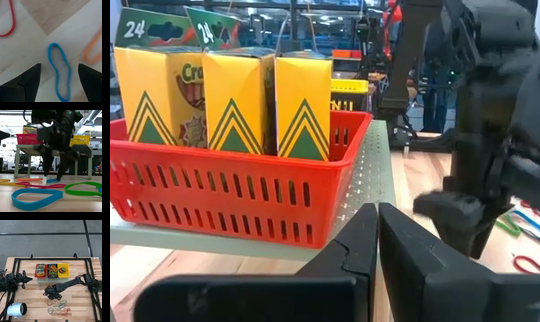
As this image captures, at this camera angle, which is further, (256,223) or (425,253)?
(256,223)

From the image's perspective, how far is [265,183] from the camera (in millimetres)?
147

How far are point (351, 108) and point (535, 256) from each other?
30.9 cm

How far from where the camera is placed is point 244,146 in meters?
0.152

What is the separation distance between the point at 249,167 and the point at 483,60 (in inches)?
9.34

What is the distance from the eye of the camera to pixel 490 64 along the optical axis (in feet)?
0.838

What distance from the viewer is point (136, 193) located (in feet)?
0.563

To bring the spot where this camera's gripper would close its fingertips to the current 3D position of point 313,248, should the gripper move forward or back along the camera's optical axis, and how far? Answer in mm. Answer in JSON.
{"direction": "forward", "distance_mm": 55}

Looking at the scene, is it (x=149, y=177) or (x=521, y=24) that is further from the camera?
(x=521, y=24)

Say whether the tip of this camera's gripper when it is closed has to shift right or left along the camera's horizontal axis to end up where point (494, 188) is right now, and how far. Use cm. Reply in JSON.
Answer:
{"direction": "right", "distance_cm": 14.2}

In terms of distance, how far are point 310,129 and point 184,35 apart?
117 millimetres

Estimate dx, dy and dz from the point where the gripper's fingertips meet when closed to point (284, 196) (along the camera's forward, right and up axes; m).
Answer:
(0.039, -0.041, 0.003)

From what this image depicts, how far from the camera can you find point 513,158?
0.251 metres

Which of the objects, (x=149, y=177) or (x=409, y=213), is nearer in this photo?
(x=149, y=177)

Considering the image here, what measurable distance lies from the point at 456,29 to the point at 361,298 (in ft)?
1.028

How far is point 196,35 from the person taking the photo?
143 mm

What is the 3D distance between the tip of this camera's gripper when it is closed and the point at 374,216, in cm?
1.8

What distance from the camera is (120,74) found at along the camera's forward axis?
15.8cm

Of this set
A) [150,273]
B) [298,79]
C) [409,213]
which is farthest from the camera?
[409,213]

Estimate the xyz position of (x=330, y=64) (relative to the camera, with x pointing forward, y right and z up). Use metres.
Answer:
(0.138, 0.003, 0.046)

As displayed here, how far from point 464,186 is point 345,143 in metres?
0.135

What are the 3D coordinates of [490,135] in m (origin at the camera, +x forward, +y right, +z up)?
(0.256, 0.155, 0.024)

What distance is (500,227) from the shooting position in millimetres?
415

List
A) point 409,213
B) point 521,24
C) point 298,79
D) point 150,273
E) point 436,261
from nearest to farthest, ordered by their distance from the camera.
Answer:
1. point 436,261
2. point 298,79
3. point 521,24
4. point 150,273
5. point 409,213

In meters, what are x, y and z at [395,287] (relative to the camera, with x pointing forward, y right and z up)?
(0.079, 0.020, -0.035)

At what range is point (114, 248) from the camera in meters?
0.391

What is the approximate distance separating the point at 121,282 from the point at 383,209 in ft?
1.185
